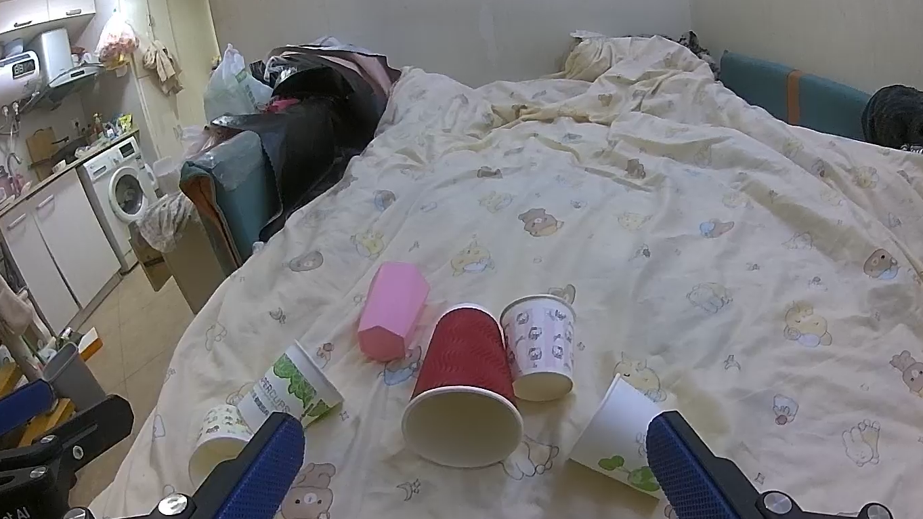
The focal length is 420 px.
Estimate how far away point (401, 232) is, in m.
0.602
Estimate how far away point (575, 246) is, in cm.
50.7
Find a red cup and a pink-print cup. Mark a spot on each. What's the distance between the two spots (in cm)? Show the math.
Red cup: at (462, 389), depth ≈ 26.4 cm
Pink-print cup: at (537, 348), depth ≈ 32.6 cm
Gap in the image plane ≈ 6.0 cm
Depth gap = 32.6 - 26.4 = 6.2 cm
Total distance = √(gap in the image plane² + depth gap²) = √(6.0² + 6.2²) = 8.6 cm
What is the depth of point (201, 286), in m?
0.885
